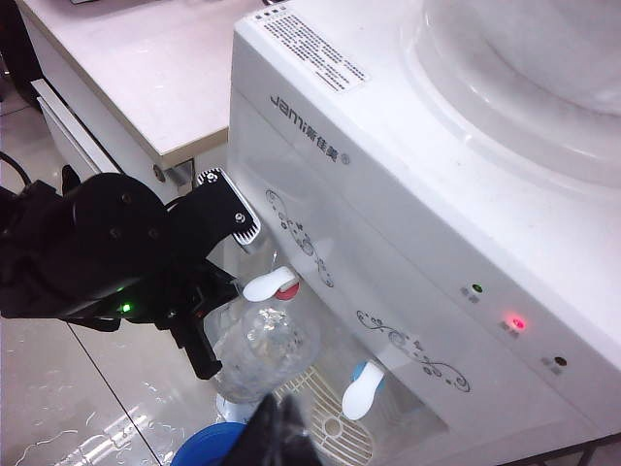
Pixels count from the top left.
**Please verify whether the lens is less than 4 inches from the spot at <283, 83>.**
no

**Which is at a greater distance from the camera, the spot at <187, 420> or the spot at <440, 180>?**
the spot at <187, 420>

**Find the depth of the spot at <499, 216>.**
~8.4 inches

